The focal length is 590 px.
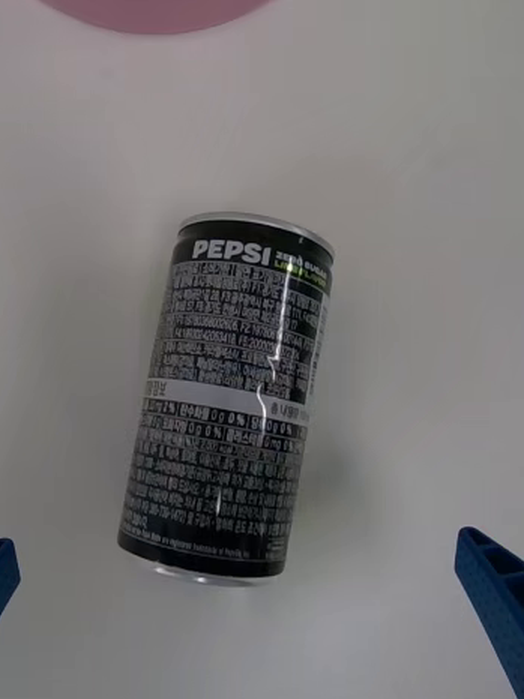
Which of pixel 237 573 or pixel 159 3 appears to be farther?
pixel 159 3

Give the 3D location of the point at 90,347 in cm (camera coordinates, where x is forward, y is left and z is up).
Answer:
(21.0, 6.2, 0.1)

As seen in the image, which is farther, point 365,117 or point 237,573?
point 365,117

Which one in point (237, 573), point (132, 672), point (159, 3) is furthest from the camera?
point (159, 3)

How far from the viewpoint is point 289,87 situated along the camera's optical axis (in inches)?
9.22

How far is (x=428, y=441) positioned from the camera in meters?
0.21

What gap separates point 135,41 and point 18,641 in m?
0.23

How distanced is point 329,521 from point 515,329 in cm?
9.7

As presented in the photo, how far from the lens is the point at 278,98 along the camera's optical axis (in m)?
0.23

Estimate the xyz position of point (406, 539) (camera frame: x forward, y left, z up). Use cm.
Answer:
(20.1, -5.0, -6.6)

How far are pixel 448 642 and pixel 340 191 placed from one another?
16.5 centimetres

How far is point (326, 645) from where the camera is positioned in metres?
0.19

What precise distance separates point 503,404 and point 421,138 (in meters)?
0.10

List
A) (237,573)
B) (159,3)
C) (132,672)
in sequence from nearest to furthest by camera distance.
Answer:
(237,573)
(132,672)
(159,3)

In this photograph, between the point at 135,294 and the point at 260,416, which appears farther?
the point at 135,294

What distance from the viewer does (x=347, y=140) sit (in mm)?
231

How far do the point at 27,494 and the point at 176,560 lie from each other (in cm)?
7.1

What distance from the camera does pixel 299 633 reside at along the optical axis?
0.19m

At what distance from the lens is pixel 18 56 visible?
232 millimetres

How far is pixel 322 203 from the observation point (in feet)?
0.74

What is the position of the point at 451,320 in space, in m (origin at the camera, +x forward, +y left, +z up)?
(0.217, -0.069, 0.010)

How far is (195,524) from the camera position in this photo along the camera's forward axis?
158mm

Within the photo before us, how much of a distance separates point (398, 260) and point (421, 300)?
0.68 inches
